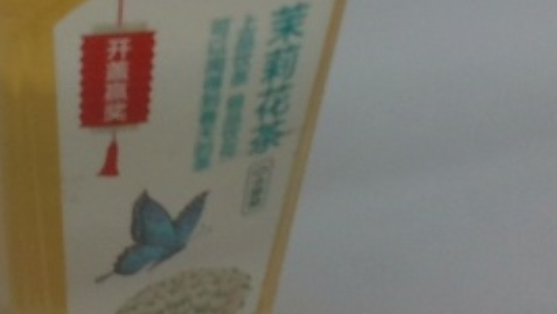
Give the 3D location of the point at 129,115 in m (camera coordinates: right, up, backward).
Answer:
(-0.022, 0.006, -0.139)

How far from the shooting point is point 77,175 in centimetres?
14.6

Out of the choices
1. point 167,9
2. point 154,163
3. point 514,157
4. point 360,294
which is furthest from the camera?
point 514,157

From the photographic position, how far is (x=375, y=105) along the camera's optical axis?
1.048ft

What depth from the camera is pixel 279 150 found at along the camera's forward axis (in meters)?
0.159

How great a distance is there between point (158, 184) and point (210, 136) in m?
0.012

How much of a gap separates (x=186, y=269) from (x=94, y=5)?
62 mm

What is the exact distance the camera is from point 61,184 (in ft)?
0.481

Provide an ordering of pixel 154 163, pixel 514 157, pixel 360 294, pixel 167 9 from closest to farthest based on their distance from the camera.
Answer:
pixel 167 9
pixel 154 163
pixel 360 294
pixel 514 157

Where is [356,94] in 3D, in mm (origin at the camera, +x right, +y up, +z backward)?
(26, 21, -322)

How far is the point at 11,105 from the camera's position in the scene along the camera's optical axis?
139 millimetres

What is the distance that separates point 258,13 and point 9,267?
0.238 ft

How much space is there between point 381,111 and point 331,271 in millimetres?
73

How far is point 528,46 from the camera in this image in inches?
13.76

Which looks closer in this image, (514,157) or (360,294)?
(360,294)

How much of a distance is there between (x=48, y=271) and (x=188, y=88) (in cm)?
4.7

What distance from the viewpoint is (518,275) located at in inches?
10.67

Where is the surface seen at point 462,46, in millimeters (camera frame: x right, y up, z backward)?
(66, 40, -346)

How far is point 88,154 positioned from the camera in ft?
0.468

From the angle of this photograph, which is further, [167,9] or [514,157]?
[514,157]

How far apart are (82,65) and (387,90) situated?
0.205 m

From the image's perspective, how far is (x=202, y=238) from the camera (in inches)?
6.54
